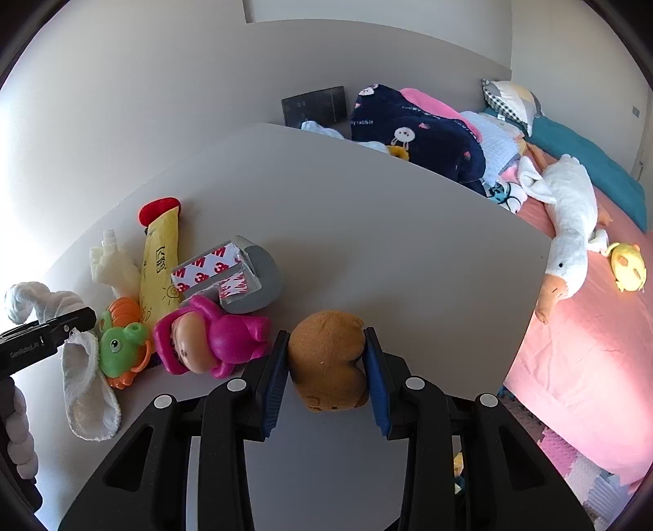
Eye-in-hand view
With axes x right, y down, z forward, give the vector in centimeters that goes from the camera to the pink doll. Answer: [-5.3, 3.0, 10.6]
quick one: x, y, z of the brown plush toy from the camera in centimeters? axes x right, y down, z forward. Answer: [0.1, 3.4, 9.6]
